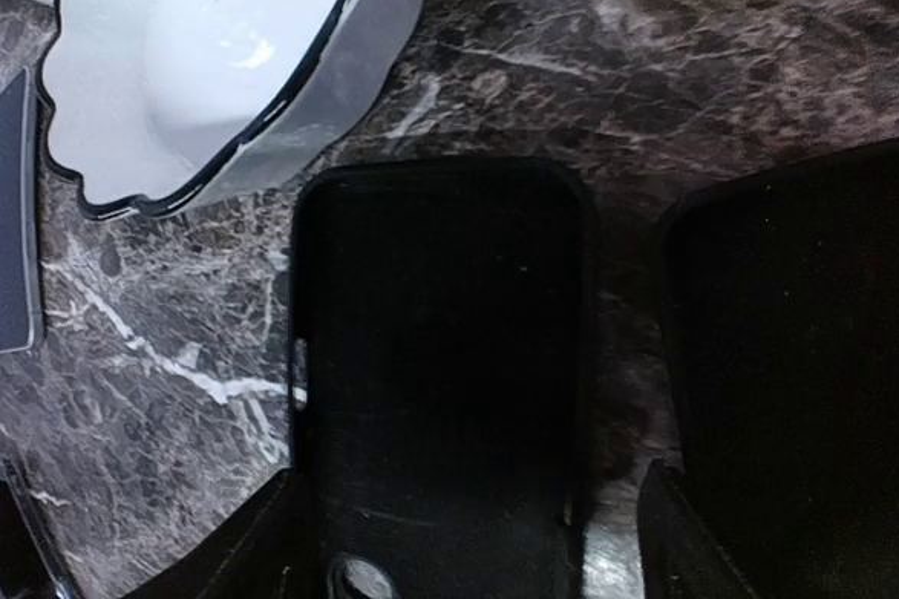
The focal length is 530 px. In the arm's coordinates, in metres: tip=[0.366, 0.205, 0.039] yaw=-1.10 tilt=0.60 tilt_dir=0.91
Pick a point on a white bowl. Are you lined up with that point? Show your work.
White bowl: pixel (239, 5)
Where the gripper would land if it went straight down: (504, 464)
Error right in the image ≈ -0.081 m
Error up in the image ≈ 0.128 m
Image right, in the arm's axes = (cos(yaw), sin(yaw)) = (cos(-1.10), sin(-1.10)) = (0.454, -0.891)
Image up, in the arm's axes = (-sin(yaw), cos(yaw)) = (0.891, 0.454)
Move = error right · image right + error up · image up = -0.081 · (0.454, -0.891) + 0.128 · (0.891, 0.454) = (0.077, 0.130) m
New position = tip + move = (0.366, 0.205) + (0.077, 0.130) = (0.443, 0.335) m
Distance to move = √(0.077² + 0.130²) = 0.151 m
Lined up (within 0.02 m)? 0.151 ≥ 0.02, so no
